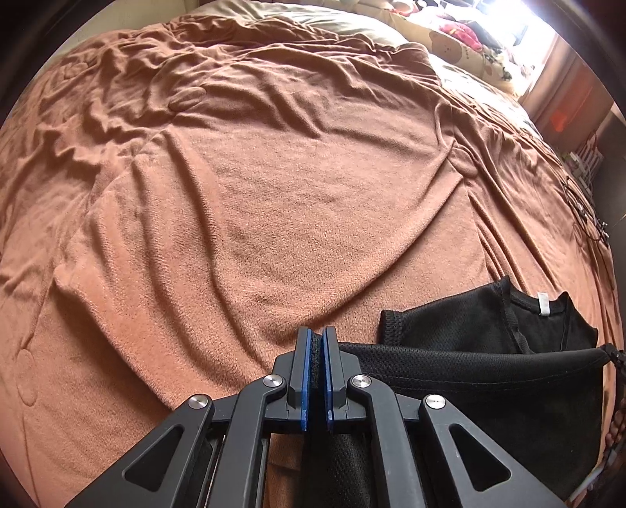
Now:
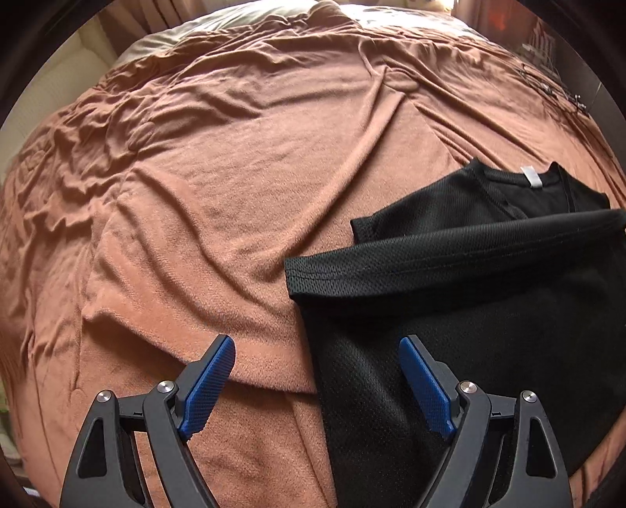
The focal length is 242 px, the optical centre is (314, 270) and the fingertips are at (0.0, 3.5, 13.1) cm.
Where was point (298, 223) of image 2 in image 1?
[328, 291]
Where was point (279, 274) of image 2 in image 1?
[293, 341]
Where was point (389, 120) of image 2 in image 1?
[443, 203]
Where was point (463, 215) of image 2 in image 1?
[479, 333]
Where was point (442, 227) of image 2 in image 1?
[460, 344]
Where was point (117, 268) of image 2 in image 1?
[107, 246]
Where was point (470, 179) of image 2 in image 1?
[497, 297]
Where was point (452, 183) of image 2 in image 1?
[480, 297]
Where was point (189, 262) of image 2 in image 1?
[193, 282]
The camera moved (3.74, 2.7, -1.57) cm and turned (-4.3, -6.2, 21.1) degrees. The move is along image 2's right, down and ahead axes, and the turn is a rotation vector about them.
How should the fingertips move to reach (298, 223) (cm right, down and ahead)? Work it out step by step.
Match in image 1: (328, 291)
Lens distortion: small
Without the rotation = (328, 291) rotated by (4.3, 6.2, -21.1) degrees = (357, 262)
Parallax in x = 357 − 298 = 59 px
Pixels from centre = 357 − 314 = 43 px
Depth = (focal length × move right − pixels from centre × move ahead) ÷ parallax = (242 × 3.74 − 43 × (-1.57)) ÷ 59 = (905.08 − (-67.51)) ÷ 59 = 972.59 ÷ 59 = 16.5 cm
Right of the camera = (x − centre x) × depth ÷ focal length = (298 − 314) × 16.5 ÷ 242 = -1.1 cm
Down from the camera = (y − centre y) × depth ÷ focal length = (223 − 270) × 16.5 ÷ 242 = -3.2 cm
From the fingertips = (right, down, depth) − fingertips = (-1.1, -3.2, 16.5) − (0.0, 3.5, 13.1) = (-1.1, -6.7, 3.4) cm
Between the fingers? no
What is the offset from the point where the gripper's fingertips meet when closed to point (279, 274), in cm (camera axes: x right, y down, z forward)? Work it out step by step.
Match in image 1: (293, 341)
Lens distortion: small
Without the rotation = (293, 341) rotated by (4.3, 6.2, -21.1) degrees = (342, 320)
Parallax in x = 342 − 279 = 63 px
Pixels from centre = 342 − 314 = 28 px
Depth = (focal length × move right − pixels from centre × move ahead) ÷ parallax = (242 × 3.74 − 28 × (-1.57)) ÷ 63 = (905.08 − (-43.96)) ÷ 63 = 949.04 ÷ 63 = 15.1 cm
Right of the camera = (x − centre x) × depth ÷ focal length = (279 − 314) × 15.1 ÷ 242 = -2.2 cm
Down from the camera = (y − centre y) × depth ÷ focal length = (274 − 270) × 15.1 ÷ 242 = 0.2 cm
From the fingertips = (right, down, depth) − fingertips = (-2.2, 0.2, 15.1) − (0.0, 3.5, 13.1) = (-2.2, -3.3, 2.0) cm
Between the fingers? no
